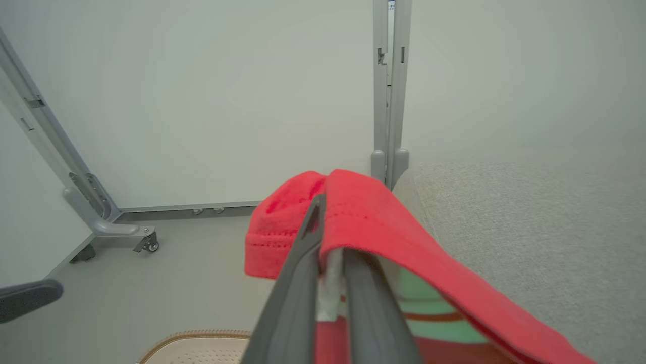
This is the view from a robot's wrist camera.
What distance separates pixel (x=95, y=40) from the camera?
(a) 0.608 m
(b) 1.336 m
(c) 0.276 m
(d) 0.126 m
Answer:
a
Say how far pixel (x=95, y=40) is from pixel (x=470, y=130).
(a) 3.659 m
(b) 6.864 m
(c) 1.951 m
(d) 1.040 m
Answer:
d
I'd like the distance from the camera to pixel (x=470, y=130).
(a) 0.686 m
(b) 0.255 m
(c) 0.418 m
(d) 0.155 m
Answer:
a
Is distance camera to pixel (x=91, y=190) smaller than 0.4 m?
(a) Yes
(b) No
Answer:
b
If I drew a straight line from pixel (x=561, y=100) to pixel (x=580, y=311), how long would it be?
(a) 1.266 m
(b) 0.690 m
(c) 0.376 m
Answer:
b
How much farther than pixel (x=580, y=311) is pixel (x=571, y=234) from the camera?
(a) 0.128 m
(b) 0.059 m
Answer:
b
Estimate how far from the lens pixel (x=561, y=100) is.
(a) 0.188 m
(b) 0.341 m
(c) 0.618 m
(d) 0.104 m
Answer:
c
